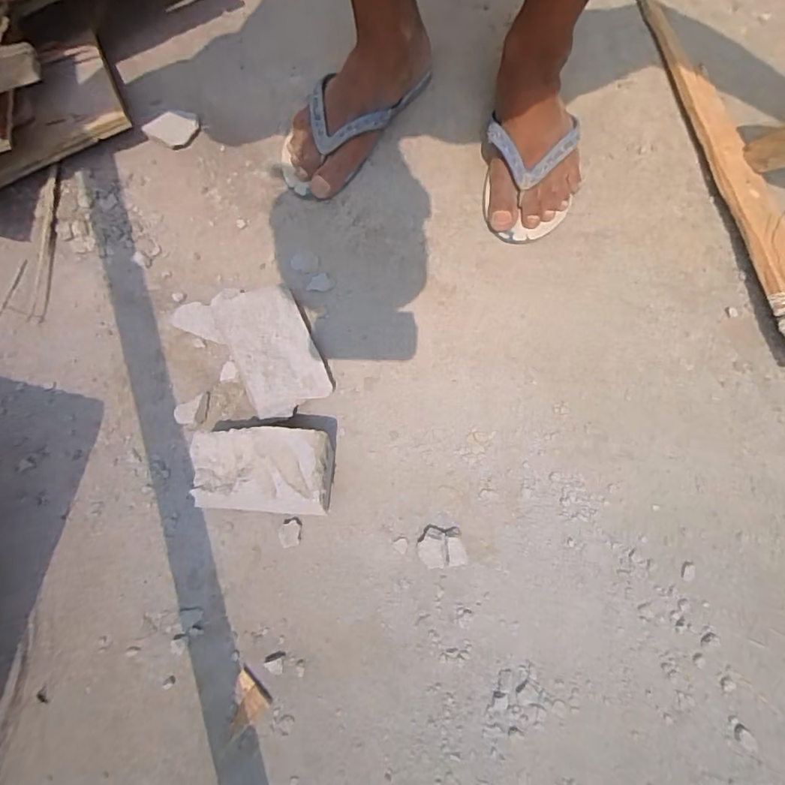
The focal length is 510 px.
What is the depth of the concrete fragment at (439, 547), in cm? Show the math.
Edges: (416, 547), (465, 547)
Real span ≈ 4.6 cm
Span in the image = 465 − 416 = 49 px
Depth = focal length × real span ÷ span in the image = 510 × 4.6 ÷ 49 = 47.9 cm
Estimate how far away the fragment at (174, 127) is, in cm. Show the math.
Edges: (141, 129), (200, 129)
Real span ≈ 7.1 cm
Span in the image = 200 − 141 = 59 px
Depth = focal length × real span ÷ span in the image = 510 × 7.1 ÷ 59 = 61.4 cm
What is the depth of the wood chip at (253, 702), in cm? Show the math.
Edges: (245, 666), (234, 738)
Real span ≈ 6.6 cm
Span in the image = √((245 − 234)² + (738 − 666)²) = 73 px
Depth = focal length × real span ÷ span in the image = 510 × 6.6 ÷ 73 = 46.1 cm
